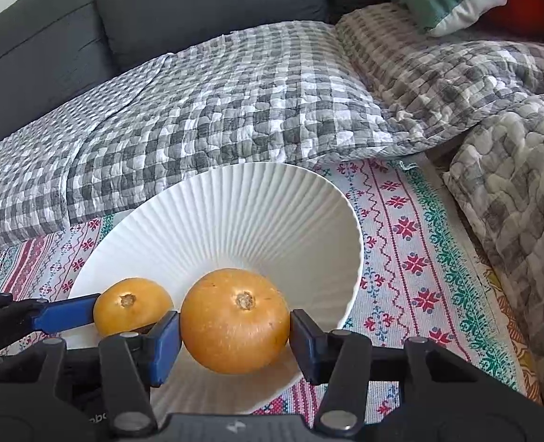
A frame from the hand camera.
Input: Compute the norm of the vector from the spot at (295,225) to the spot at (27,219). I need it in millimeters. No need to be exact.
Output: 363 mm or so.
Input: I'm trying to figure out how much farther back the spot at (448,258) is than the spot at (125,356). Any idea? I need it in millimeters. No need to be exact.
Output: About 131 mm.
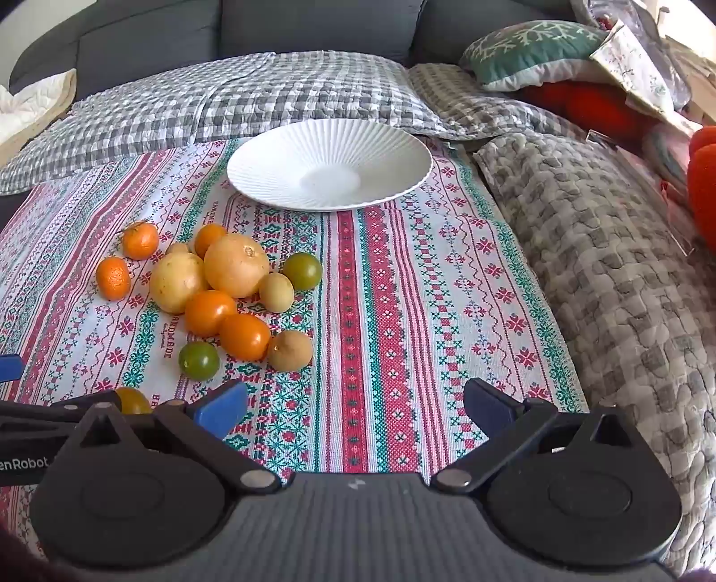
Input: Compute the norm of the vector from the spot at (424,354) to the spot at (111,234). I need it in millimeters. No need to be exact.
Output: 343 mm or so.
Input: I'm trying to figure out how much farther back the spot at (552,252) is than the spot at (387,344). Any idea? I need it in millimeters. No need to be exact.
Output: About 49 mm.
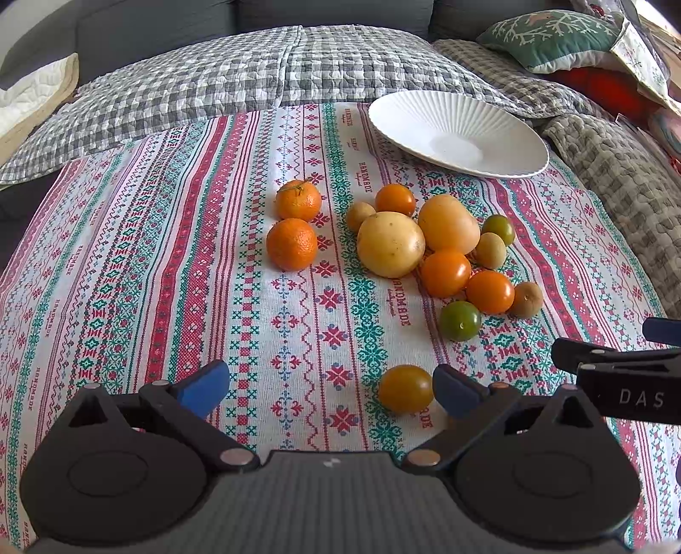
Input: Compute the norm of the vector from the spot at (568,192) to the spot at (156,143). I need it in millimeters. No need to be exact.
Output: 538 mm or so.
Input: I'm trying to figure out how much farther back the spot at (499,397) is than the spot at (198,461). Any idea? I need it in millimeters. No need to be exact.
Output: About 27 mm.
